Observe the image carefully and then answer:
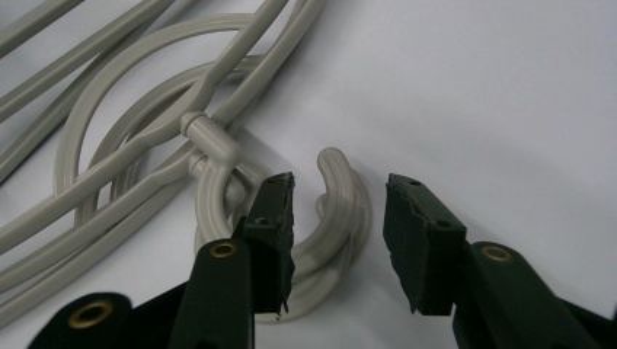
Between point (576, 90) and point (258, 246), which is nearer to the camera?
point (258, 246)

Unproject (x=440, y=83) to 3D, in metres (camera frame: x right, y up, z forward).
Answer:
(0.067, 0.046, 0.157)

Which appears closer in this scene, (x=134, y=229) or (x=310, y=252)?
(x=310, y=252)

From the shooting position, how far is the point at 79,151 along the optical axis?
0.14 metres

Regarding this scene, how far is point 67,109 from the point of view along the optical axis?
179 mm

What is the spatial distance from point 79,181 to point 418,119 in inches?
6.00

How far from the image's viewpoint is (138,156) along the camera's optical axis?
13.5 cm

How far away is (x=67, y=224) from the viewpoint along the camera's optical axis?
15.8cm

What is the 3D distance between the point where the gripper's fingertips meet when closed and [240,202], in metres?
0.04

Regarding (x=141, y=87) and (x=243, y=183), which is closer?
(x=243, y=183)

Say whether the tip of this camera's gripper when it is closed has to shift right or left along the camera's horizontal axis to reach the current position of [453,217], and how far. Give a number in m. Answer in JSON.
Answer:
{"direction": "right", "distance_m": 0.025}

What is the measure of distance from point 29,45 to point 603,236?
0.33 meters

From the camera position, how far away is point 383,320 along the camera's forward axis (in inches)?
4.95

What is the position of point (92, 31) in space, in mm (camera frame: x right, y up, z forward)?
(-140, 94, 204)

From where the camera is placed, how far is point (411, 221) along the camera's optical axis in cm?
8.1

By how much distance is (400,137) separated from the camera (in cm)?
15.1

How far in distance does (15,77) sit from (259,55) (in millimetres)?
162

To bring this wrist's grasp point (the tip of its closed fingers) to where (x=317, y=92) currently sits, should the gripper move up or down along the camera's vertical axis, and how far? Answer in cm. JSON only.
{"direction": "up", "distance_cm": 5.2}

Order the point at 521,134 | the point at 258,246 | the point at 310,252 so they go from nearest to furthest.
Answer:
1. the point at 258,246
2. the point at 310,252
3. the point at 521,134

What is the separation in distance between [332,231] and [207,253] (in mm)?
65

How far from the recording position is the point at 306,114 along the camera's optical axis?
0.16 metres

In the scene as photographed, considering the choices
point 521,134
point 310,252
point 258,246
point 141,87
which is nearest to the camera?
point 258,246

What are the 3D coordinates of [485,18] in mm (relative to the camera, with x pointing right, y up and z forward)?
(95, 84, 167)

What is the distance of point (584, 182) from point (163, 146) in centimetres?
19.6

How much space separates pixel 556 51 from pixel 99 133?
24.3cm

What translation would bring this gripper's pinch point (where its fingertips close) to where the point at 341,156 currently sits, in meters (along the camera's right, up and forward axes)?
(0.006, 0.017, 0.028)

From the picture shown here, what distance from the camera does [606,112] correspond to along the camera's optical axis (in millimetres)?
141
